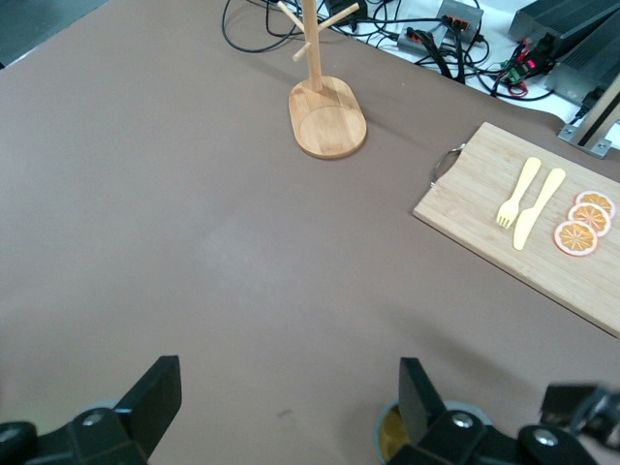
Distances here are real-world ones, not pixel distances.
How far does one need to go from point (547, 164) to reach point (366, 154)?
0.997 ft

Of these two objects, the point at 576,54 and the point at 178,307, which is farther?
the point at 576,54

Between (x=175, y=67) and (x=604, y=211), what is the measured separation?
2.914 ft

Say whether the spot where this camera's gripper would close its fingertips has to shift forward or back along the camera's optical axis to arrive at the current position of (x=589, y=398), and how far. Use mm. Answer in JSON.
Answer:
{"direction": "forward", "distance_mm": 121}

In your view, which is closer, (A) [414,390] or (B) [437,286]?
(A) [414,390]

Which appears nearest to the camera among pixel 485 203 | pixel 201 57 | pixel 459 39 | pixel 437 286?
pixel 437 286

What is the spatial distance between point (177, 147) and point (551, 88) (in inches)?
29.43

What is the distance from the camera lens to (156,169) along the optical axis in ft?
2.35

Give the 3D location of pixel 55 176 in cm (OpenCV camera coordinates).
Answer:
(-50.3, -11.7, 72.8)

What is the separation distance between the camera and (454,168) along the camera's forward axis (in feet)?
2.10

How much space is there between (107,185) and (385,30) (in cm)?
69.4

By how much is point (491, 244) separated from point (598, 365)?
8.08 inches

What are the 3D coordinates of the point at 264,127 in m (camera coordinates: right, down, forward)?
(-0.095, -0.217, 0.746)

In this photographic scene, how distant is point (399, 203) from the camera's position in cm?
63.6

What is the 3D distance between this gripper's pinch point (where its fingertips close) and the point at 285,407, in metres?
0.38

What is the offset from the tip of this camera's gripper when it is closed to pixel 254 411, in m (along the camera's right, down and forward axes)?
(-0.068, 0.171, 0.336)

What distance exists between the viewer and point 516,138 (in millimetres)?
660

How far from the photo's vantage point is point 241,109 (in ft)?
2.54

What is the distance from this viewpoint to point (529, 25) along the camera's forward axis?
0.77 meters

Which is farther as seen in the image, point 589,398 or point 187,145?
point 187,145

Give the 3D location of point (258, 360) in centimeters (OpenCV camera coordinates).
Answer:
(-7.8, 17.6, 53.2)

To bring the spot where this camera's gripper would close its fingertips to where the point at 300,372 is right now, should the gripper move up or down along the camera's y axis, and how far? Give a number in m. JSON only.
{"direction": "down", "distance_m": 0.126}

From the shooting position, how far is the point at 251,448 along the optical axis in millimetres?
479

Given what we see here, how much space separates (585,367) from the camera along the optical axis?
493mm

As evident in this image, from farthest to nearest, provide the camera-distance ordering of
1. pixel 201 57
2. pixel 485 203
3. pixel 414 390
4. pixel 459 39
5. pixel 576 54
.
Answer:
1. pixel 201 57
2. pixel 459 39
3. pixel 576 54
4. pixel 485 203
5. pixel 414 390

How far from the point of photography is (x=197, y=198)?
0.68 meters
